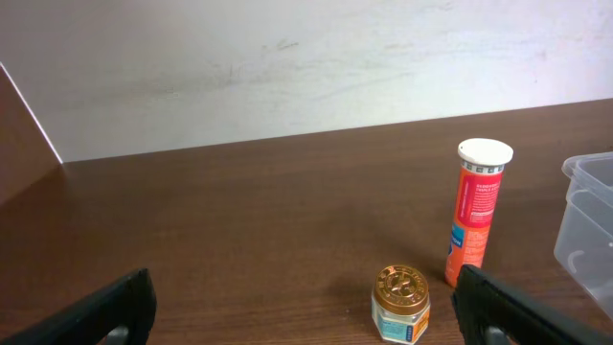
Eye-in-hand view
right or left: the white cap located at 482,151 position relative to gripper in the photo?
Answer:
Right.
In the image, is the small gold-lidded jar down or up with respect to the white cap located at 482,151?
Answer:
Down.
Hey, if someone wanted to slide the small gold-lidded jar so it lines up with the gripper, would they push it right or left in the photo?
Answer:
Left.
